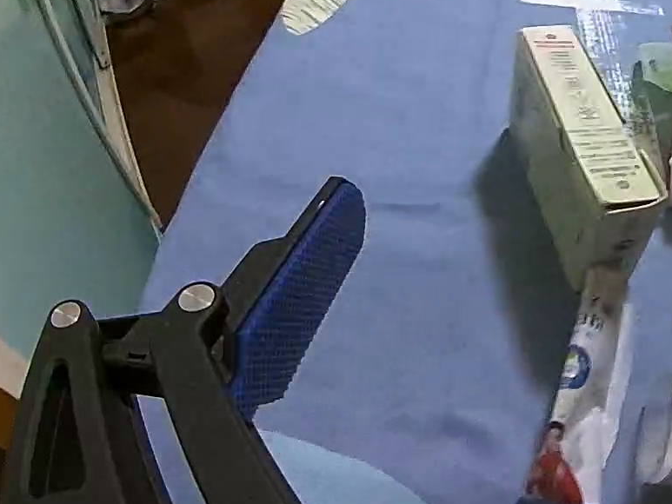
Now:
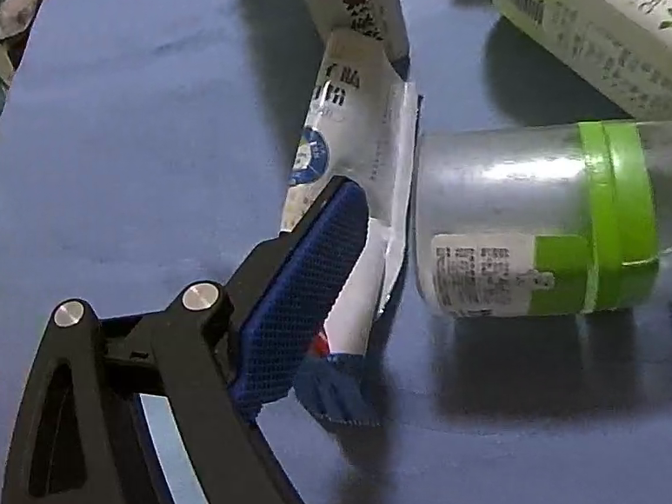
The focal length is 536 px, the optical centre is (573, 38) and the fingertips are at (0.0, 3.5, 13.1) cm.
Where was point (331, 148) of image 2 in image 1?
[592, 362]
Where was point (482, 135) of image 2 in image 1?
out of view
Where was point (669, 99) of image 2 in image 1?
out of view
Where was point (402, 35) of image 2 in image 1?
[632, 268]
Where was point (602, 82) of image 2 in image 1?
out of view
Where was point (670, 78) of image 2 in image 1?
out of view
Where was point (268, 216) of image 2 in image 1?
[503, 390]
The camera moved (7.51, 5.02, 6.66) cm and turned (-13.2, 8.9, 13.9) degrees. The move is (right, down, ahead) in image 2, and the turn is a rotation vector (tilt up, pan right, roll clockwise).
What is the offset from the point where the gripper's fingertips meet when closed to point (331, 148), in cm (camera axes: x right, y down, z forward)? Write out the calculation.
In image 1: (592, 362)
Lens distortion: too large to triangulate
Depth: about 14.7 cm
Right of the camera: about -7.3 cm
Down from the camera: about 3.3 cm
Offset = (right, down, depth) - fingertips = (-7.3, 3.3, 14.7) - (0.0, 3.5, 13.1) = (-7.3, -0.2, 1.6) cm
If I closed now, would that point be between the fingertips? no
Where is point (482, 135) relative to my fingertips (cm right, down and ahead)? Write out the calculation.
In image 1: out of view, so can't triangulate
Depth: about 13.7 cm
Right of the camera = (x - centre x) * depth / focal length = (482 - 573) * 13.7 / 536 = -2.3 cm
Down from the camera = (y - centre y) * depth / focal length = (135 - 38) * 13.7 / 536 = 2.5 cm
Offset = (right, down, depth) - fingertips = (-2.3, 2.5, 13.7) - (0.0, 3.5, 13.1) = (-2.3, -1.0, 0.6) cm
If I closed now, would that point be between the fingertips? maybe
